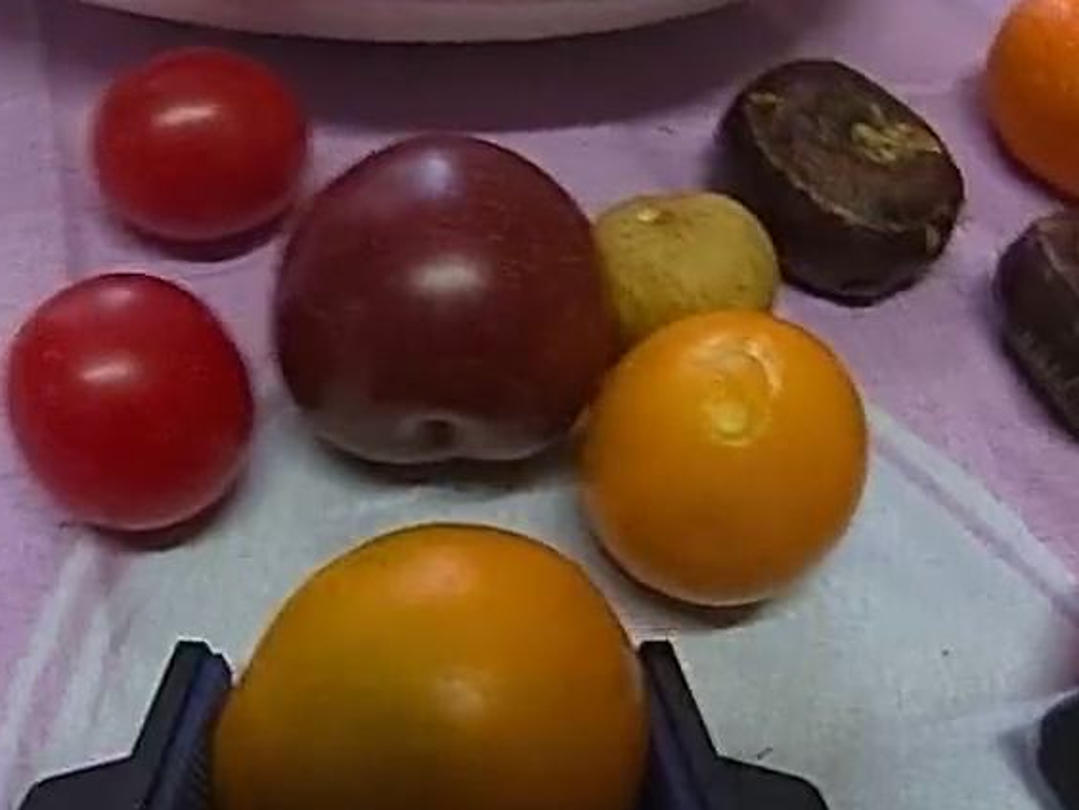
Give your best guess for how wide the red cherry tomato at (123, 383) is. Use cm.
roughly 2.7cm
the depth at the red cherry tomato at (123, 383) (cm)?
roughly 12.5cm
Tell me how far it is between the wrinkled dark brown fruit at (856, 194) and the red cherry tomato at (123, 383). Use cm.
roughly 11.2cm
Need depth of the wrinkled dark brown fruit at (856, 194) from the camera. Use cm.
roughly 16.9cm
